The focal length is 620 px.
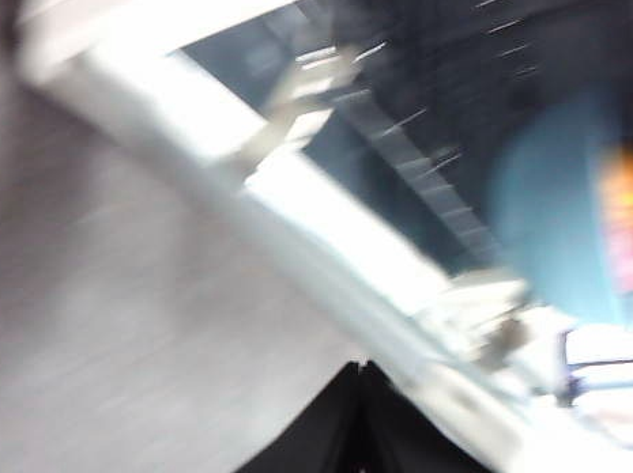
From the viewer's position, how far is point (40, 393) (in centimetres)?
20.4

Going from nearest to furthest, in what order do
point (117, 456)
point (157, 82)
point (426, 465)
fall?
point (426, 465) < point (157, 82) < point (117, 456)

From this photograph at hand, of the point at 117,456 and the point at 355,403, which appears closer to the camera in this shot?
the point at 355,403

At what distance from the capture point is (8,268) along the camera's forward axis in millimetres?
203

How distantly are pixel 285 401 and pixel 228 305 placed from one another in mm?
63

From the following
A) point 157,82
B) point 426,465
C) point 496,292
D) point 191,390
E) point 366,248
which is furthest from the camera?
point 496,292

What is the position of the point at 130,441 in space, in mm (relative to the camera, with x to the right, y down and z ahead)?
(-68, 75, 230)

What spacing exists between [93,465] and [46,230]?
82 mm

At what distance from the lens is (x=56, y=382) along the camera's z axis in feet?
0.687

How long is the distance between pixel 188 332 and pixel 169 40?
0.447 ft

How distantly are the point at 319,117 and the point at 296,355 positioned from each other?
0.155 m

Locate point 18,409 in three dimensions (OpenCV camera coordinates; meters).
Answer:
(-0.091, 0.054, 0.197)

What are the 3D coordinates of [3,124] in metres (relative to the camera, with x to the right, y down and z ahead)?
(-0.102, -0.037, 0.212)

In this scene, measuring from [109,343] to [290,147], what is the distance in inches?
3.84

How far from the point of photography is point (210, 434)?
266mm

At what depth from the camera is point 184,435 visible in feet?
0.830

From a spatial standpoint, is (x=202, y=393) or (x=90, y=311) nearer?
(x=90, y=311)

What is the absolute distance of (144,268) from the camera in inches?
9.94

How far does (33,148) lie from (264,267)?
133 mm

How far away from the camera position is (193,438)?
257 millimetres

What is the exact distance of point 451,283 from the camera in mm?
360

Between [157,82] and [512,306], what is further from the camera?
[512,306]

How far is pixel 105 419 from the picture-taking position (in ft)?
0.732
